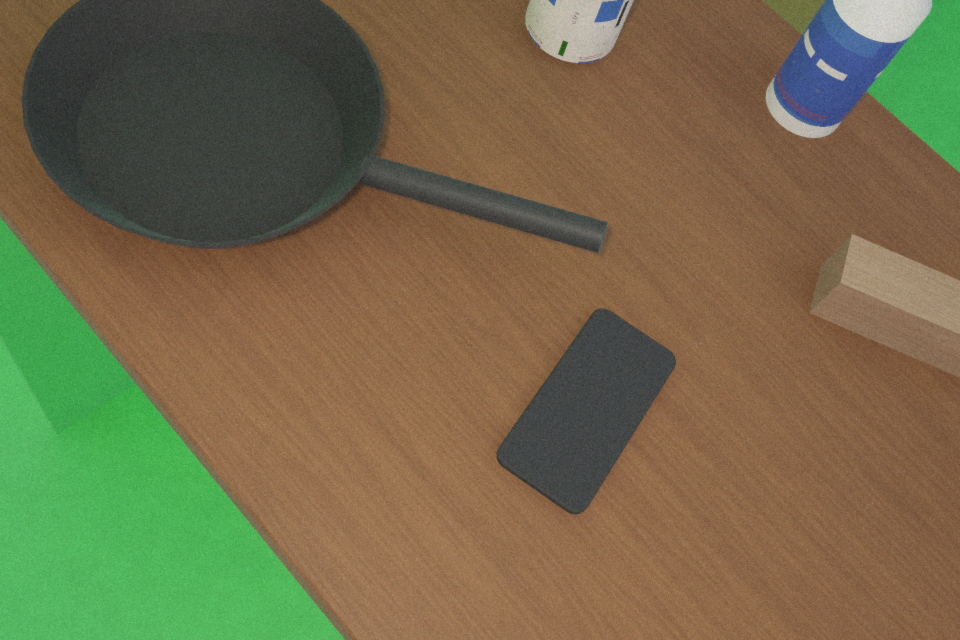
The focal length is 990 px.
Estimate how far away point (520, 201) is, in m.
0.67
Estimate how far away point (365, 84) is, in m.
0.72
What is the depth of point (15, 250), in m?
1.10
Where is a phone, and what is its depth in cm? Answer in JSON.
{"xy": [586, 411], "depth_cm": 66.7}
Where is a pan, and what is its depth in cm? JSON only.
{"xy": [230, 123], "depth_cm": 72.4}
